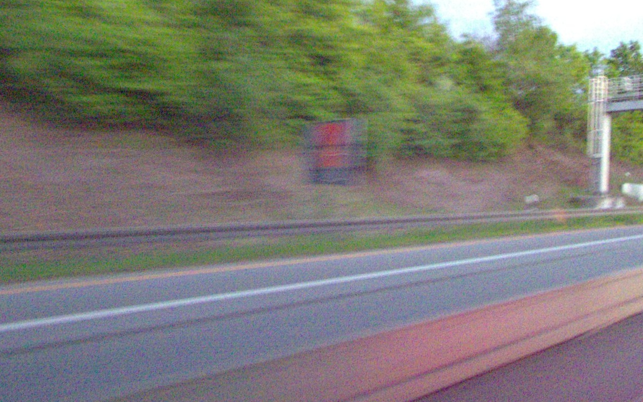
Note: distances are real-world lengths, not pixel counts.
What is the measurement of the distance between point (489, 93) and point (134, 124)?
933 inches

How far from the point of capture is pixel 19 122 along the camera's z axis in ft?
52.3

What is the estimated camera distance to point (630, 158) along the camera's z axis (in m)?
45.6

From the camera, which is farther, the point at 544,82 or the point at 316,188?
the point at 544,82

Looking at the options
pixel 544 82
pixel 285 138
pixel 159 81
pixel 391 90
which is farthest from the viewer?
pixel 544 82

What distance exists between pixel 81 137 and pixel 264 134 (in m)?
7.04

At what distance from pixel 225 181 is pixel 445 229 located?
24.5ft

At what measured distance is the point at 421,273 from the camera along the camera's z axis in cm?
936

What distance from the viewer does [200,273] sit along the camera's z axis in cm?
952

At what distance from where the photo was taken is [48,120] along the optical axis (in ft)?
53.9

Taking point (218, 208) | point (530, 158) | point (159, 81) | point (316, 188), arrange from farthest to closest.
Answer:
point (530, 158) > point (316, 188) > point (159, 81) > point (218, 208)

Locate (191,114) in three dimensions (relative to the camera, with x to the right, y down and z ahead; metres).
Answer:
(-4.52, -2.91, 18.23)

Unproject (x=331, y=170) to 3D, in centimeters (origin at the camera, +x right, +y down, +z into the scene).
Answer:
(33, -88, 1583)

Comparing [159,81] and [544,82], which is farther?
[544,82]

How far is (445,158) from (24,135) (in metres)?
20.1

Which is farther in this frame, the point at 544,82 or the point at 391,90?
the point at 544,82

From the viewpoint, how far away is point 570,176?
34.0 meters

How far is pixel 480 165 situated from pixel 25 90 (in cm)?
2236

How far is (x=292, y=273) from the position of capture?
9340 millimetres

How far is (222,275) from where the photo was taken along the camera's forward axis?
9.20 metres

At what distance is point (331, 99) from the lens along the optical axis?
73.2 ft

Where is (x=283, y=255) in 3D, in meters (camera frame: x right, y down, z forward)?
(-0.84, 1.17, 11.62)

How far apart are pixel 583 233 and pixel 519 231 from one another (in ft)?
7.44
